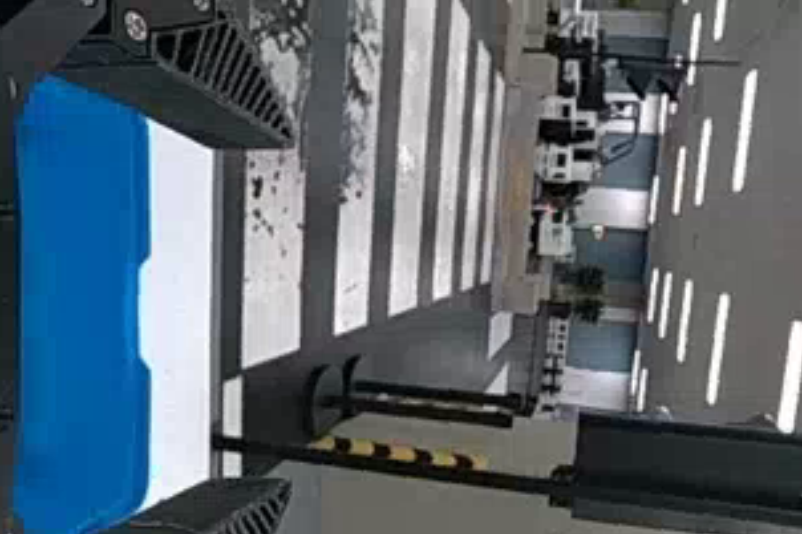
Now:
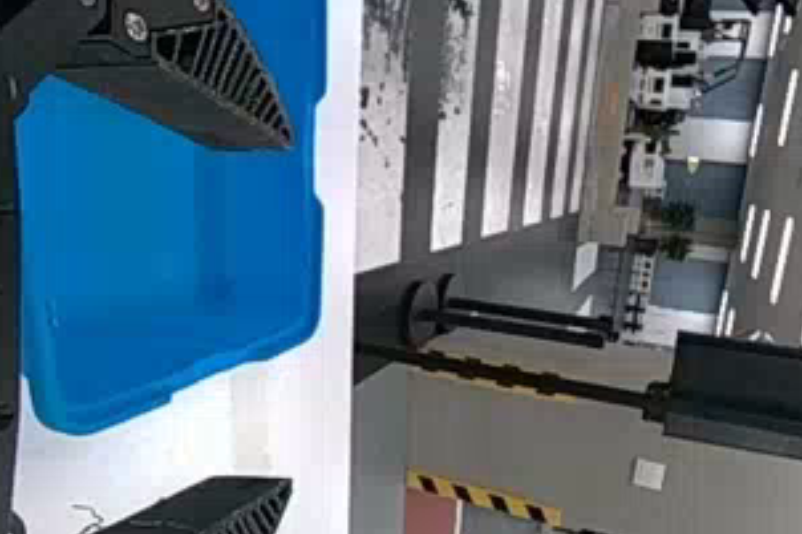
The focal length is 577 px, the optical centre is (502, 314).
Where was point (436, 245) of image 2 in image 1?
[340, 329]
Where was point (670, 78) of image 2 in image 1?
[572, 153]
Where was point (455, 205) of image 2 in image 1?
[359, 287]
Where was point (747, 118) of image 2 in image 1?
[645, 188]
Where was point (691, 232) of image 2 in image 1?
[601, 295]
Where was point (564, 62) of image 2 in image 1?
[468, 142]
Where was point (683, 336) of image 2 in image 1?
[584, 417]
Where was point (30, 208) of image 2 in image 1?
out of view
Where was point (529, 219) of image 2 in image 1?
[439, 293]
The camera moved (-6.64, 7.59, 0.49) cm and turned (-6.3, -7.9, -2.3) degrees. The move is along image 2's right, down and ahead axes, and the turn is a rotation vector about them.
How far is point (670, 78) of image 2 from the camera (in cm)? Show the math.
In image 1: (572, 153)
Lens distortion: small
With the camera's turn undone = (572, 153) rotated by (6.3, 7.9, 2.3) degrees = (667, 81)
Shift in x = 667 - 670 = -3 px, too small to triangulate
Estimated depth: about 881.2 cm
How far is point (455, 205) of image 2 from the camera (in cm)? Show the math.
In image 1: (359, 287)
Lens distortion: small
With the camera's turn undone = (359, 287) rotated by (6.3, 7.9, 2.3) degrees = (442, 220)
Shift in y = 220 - 205 = 15 px
Pixels from centre = 220 - 314 = -94 px
Depth = (focal length * move down - pixels from centre * move ahead) / shift = (577 * 7.59 - (-94) * 0.49) / 15 = (4379.43 - (-46.06)) / 15 = 4425.49 / 15 = 295.0 cm
